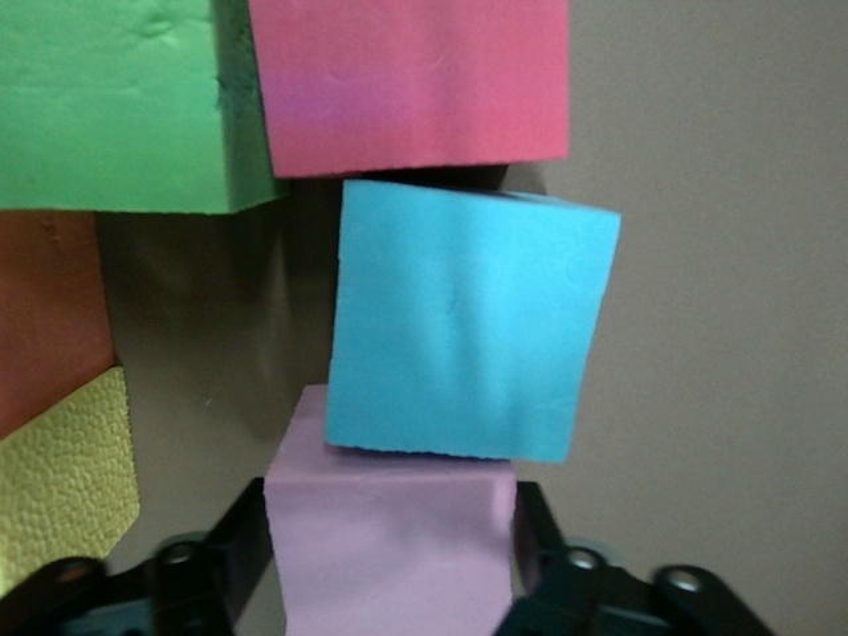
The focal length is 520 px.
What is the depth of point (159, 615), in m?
0.085
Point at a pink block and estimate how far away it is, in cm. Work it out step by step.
Pixel: (392, 539)
Opposite edges: (268, 510), (512, 510)
Apparent size = 512 - 268 = 244 px
Actual size ≈ 6.2 cm
Depth = focal length × actual size / apparent size = 520 × 6.2 / 244 = 13.2 cm
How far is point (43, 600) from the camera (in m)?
0.094
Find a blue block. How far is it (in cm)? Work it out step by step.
Pixel: (472, 292)
Opposite edges: (460, 455), (482, 194)
Apparent size = √((482 - 460)² + (455 - 194)²) = 262 px
Actual size ≈ 6.1 cm
Depth = focal length × actual size / apparent size = 520 × 6.1 / 262 = 12.1 cm
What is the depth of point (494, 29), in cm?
9.5
